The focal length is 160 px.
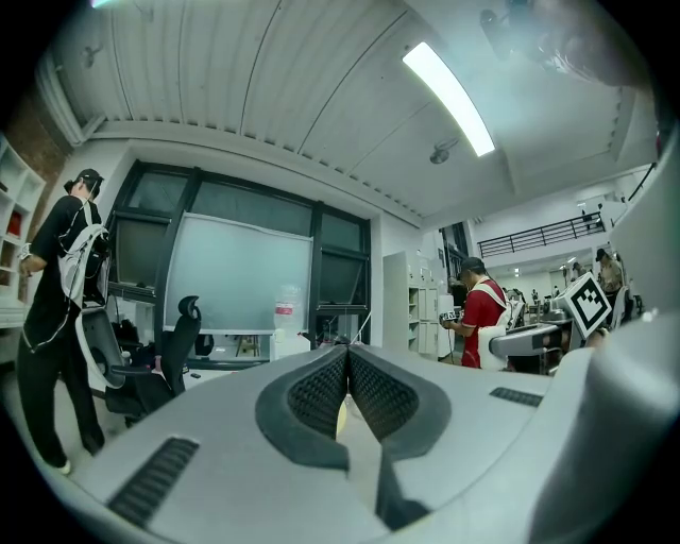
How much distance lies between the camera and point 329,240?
2.38m

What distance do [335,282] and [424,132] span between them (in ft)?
7.24

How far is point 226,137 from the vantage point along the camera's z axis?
1234 mm

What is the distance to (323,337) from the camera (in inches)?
97.23

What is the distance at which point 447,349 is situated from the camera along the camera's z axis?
2.27 m

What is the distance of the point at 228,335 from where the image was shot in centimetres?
153.3

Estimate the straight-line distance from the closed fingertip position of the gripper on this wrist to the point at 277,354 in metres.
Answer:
1.29

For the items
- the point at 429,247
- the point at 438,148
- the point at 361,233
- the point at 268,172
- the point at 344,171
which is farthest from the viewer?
the point at 429,247

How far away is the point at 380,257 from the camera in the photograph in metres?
2.36

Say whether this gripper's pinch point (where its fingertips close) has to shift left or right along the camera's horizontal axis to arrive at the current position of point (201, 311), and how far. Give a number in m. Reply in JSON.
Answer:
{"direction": "left", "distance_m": 1.451}

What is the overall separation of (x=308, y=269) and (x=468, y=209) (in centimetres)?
286.0

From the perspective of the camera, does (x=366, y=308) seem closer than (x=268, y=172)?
No

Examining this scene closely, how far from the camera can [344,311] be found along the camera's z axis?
2.18 meters

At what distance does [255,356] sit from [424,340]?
6.994 feet

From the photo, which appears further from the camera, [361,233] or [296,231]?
[361,233]

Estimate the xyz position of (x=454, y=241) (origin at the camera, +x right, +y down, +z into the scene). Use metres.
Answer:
(4.274, -1.071, 5.351)

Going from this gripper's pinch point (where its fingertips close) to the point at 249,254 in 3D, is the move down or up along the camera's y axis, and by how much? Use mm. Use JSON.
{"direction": "up", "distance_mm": 229}

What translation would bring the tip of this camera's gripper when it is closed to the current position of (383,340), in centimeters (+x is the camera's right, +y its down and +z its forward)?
(56.5, 92.8, 197.9)

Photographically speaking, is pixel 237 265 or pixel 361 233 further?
pixel 361 233

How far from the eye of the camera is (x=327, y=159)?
1.79 metres

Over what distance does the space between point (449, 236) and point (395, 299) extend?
4.86m

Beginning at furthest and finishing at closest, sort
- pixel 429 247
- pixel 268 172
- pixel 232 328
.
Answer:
pixel 429 247 → pixel 268 172 → pixel 232 328

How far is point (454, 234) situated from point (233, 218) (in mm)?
6897

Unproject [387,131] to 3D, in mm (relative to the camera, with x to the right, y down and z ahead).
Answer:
(477, -1454, 1343)

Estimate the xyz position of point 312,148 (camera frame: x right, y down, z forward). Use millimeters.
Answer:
(-336, -1429, 1611)

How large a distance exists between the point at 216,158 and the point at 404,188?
253.3cm

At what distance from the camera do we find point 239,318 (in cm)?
153.6
